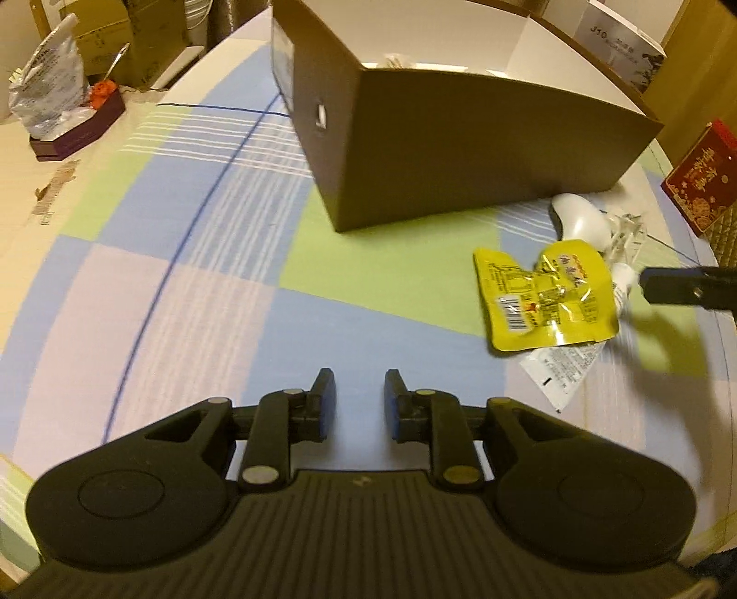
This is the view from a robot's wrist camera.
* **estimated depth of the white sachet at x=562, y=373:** 0.205 metres
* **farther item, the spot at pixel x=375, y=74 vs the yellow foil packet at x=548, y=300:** The yellow foil packet at x=548, y=300
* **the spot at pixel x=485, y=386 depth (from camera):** 0.194 metres
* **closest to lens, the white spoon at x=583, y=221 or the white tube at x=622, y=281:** The white tube
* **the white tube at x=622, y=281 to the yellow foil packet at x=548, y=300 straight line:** 0.083 metres
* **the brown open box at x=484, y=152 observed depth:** 0.203 metres
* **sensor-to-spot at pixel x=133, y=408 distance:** 0.152 metres
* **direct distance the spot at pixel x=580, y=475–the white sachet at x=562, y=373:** 0.177 metres
